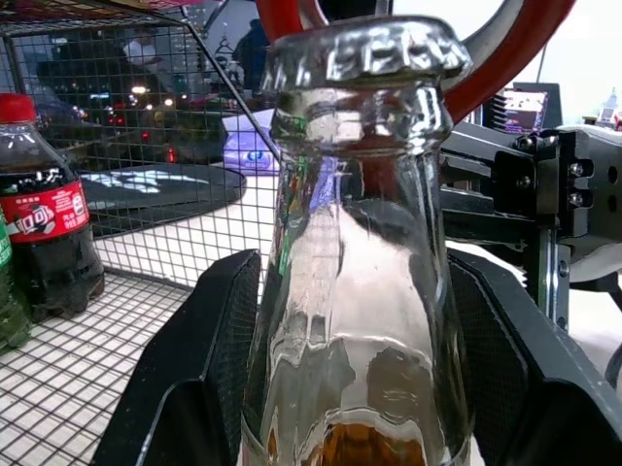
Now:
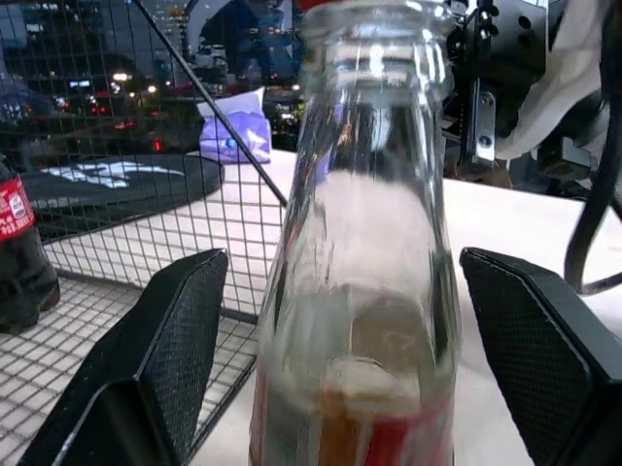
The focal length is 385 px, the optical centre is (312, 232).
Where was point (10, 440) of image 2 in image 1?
[73, 404]
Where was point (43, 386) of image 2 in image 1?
[95, 362]
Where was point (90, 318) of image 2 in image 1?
[132, 308]
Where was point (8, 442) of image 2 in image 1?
[72, 406]
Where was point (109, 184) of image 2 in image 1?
[143, 190]
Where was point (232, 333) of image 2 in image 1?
hidden
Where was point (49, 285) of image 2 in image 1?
[97, 277]
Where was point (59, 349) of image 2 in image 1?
[107, 332]
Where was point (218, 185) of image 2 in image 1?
[240, 195]
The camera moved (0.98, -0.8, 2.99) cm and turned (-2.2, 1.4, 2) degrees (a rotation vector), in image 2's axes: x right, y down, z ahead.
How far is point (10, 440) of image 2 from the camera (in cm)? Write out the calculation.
Match in image 1: (73, 404)
Lens distortion: small
Corrected for the turn = (73, 404) rotated by (2.2, -1.4, -2) degrees = (70, 397)
Disparity in x = 70 − 10 = 60 px
Pixels from centre = 70 − 312 = -242 px
Depth = (focal length × move right − pixels from centre × move ahead) ÷ disparity = (385 × 0.98 − (-242) × 2.99) ÷ 60 = (377.3 − (-723.58)) ÷ 60 = 1100.88 ÷ 60 = 18.3 cm
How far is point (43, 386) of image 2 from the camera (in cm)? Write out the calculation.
Match in image 1: (95, 362)
Lens distortion: small
Corrected for the turn = (95, 362) rotated by (2.2, -1.4, -2) degrees = (90, 355)
Disparity in x = 90 − 43 = 47 px
Pixels from centre = 90 − 312 = -222 px
Depth = (focal length × move right − pixels from centre × move ahead) ÷ disparity = (385 × 0.98 − (-222) × 2.99) ÷ 47 = (377.3 − (-663.78)) ÷ 47 = 1041.08 ÷ 47 = 22.2 cm
